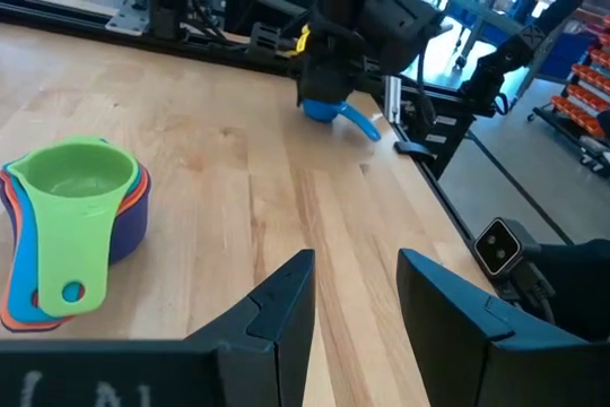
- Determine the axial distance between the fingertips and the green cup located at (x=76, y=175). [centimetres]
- 15.3 cm
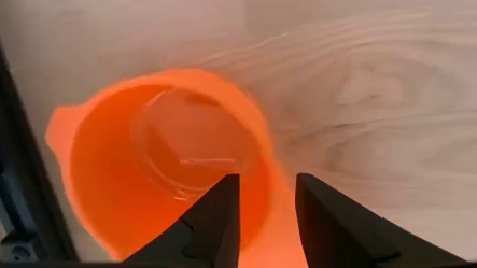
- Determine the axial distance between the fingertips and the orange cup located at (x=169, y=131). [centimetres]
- 5.8 cm
